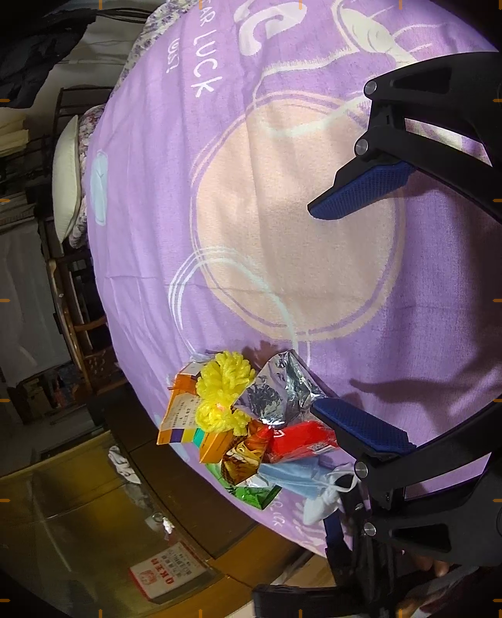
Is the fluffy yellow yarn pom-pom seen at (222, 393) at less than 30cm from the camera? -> Yes.
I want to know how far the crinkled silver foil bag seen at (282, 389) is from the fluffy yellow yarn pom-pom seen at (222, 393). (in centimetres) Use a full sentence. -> The crinkled silver foil bag seen at (282, 389) and the fluffy yellow yarn pom-pom seen at (222, 393) sit about 3.5cm from each other.
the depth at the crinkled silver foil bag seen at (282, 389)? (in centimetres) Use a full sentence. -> The camera sees the crinkled silver foil bag seen at (282, 389) at a depth of 13.4cm.
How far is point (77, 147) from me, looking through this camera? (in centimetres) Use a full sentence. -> The z-distance from the camera to point (77, 147) is 78.8cm.
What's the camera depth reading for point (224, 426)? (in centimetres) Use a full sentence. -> The distance from the camera to point (224, 426) is 13.3cm.
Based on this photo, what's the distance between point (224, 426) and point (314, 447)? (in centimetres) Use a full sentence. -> The estimated distance from point (314, 447) to point (224, 426) is 5.9cm.
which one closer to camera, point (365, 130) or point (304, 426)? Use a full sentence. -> Of point (365, 130) and point (304, 426), the shallower in depth is point (365, 130).
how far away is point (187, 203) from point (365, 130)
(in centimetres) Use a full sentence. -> The direct distance between point (365, 130) and point (187, 203) works out to 14.9cm.
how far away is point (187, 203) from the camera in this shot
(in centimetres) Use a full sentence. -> Relative to the camera, point (187, 203) sits at a depth of 18.3cm.
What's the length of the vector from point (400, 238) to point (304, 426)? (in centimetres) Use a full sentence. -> A string stretched from point (400, 238) to point (304, 426) would measure 10.6cm.
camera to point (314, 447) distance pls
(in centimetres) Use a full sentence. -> From the lens, point (314, 447) is about 12.7cm away.
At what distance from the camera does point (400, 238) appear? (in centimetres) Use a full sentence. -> In this image, the depth of point (400, 238) is roughly 8.8cm.
